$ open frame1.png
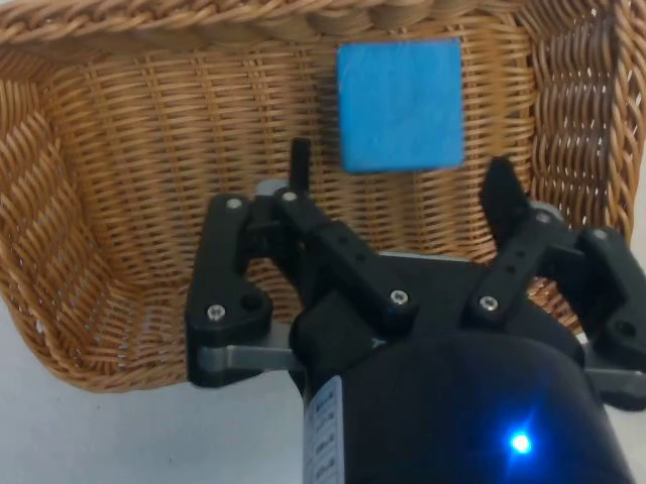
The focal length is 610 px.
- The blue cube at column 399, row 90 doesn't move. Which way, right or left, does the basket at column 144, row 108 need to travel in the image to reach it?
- right
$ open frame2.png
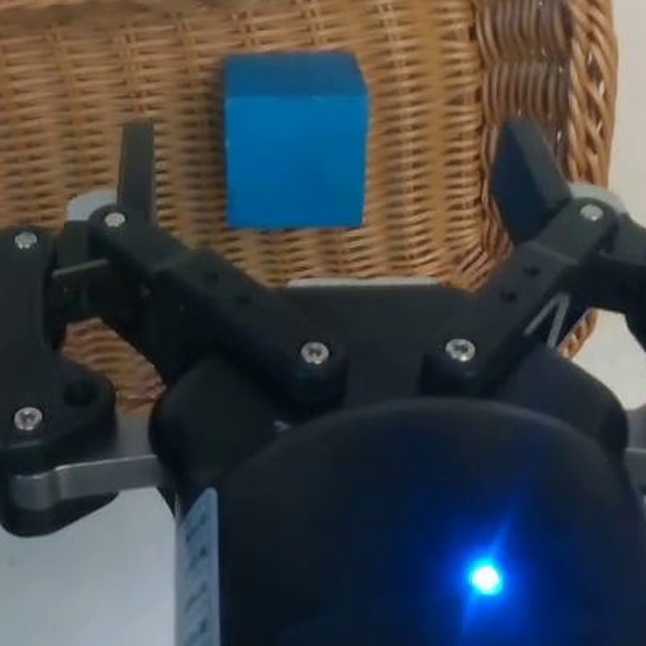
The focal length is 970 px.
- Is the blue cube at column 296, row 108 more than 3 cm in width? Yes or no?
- yes
